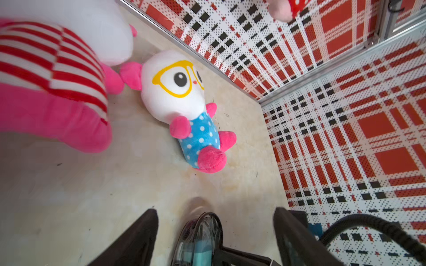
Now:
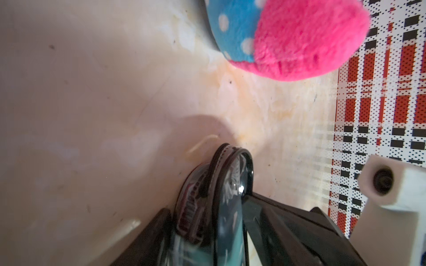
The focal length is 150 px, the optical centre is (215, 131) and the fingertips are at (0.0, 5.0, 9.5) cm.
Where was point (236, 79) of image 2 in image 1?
[197, 173]
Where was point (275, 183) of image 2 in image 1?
[234, 236]
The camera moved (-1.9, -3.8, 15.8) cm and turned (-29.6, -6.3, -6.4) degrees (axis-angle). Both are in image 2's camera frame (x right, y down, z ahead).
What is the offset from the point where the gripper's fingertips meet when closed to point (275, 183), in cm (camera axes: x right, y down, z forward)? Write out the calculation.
Same point in image 1: (234, 236)
Lens distortion: small, but non-square pixels can throw off triangulation
Estimated depth ≈ 20.6 cm
Right of the camera ≈ 8.4 cm
Down from the camera ≈ 6.7 cm
From the fingertips = (right, down, depth) - fingertips = (8.4, 6.7, 20.6) - (0.0, 5.0, 9.5) = (8.4, 1.7, 11.1) cm
Between the fingers? no
